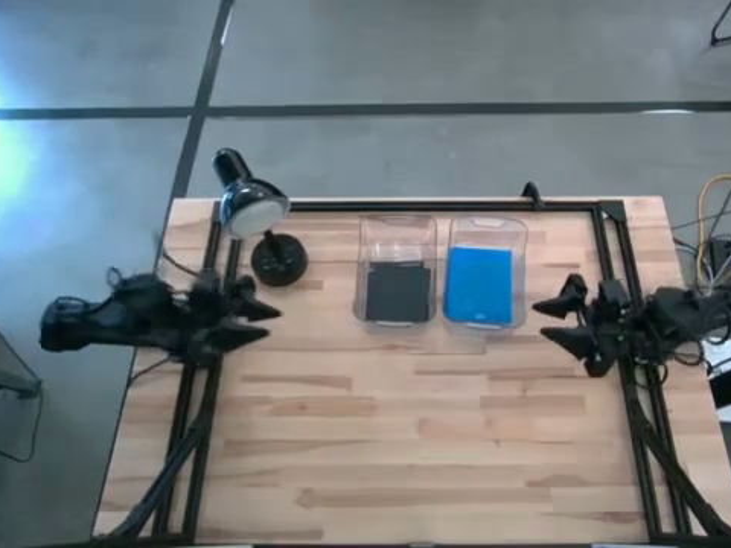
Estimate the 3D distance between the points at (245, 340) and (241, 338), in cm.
0.8
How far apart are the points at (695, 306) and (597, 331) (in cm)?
14.2
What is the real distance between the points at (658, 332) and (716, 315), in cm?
12.6
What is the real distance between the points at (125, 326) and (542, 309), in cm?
67.5
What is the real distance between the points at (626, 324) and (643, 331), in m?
0.035
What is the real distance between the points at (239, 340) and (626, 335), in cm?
62.0
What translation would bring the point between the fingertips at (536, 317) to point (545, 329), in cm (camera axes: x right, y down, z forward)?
0.7, 1.7, -2.7
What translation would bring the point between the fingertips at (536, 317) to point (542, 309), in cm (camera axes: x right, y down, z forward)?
1.7, -1.0, 2.6
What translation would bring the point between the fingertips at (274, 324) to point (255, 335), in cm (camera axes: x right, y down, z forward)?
-2.5, 1.4, -2.4
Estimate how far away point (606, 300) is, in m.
0.736
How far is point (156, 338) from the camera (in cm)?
90.9
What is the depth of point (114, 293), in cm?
72.6
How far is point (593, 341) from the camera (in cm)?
74.3
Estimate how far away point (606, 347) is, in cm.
71.4
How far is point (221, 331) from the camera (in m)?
0.745
